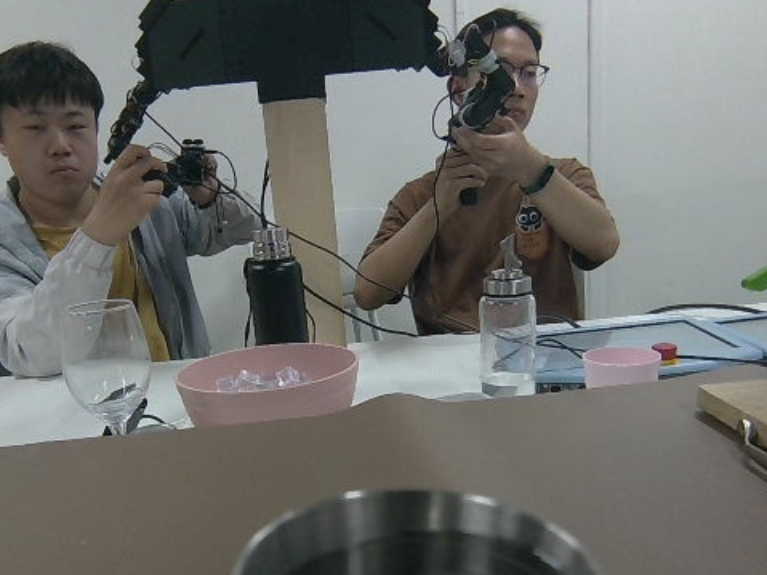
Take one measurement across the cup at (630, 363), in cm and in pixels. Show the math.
Physical size ~ 7.2 cm
Edges: (585, 368), (660, 361)
Apparent size = sqrt((660 - 585)**2 + (368 - 361)**2) = 75 px
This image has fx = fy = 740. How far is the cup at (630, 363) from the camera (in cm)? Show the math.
Depth = focal length * physical size / apparent size = 740 * 7.2 / 75 = 71.0 cm
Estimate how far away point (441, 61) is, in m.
1.111
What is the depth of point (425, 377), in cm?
104.5
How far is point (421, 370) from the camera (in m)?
1.083
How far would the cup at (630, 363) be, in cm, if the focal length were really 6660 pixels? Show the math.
Depth = focal length * physical size / apparent size = 6660 * 7.2 / 75 = 639.4 cm
